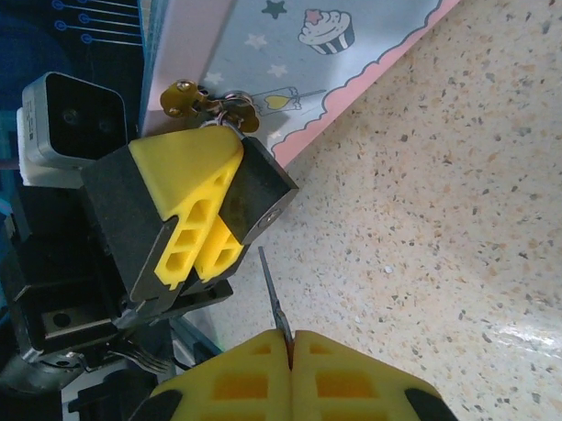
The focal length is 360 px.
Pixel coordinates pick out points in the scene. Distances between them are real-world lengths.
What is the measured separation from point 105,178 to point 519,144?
147 mm

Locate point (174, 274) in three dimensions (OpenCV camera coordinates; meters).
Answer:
(-0.042, 0.025, 0.142)

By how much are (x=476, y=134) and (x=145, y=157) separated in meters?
0.119

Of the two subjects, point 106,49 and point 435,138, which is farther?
point 106,49

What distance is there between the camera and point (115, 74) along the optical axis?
69.6 centimetres

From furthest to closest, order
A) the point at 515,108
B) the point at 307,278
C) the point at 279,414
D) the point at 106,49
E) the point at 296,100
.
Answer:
the point at 106,49 > the point at 307,278 > the point at 296,100 > the point at 515,108 > the point at 279,414

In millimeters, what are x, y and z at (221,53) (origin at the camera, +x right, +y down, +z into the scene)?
(-19, -51, 118)

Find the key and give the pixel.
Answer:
(272, 294)

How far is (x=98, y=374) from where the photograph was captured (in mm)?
379

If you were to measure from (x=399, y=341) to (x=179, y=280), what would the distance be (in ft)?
0.354

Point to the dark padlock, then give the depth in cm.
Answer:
[260,196], 13.1 cm

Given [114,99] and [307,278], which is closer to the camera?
[114,99]

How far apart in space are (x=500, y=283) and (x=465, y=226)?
0.94 inches

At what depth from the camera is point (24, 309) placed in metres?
0.131

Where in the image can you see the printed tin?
[333, 65]

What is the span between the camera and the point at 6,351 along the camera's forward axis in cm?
18.8

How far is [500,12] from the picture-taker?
117 millimetres

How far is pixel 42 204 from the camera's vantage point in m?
0.148

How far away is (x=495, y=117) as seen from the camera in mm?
122

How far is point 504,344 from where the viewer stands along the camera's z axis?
12.6 centimetres
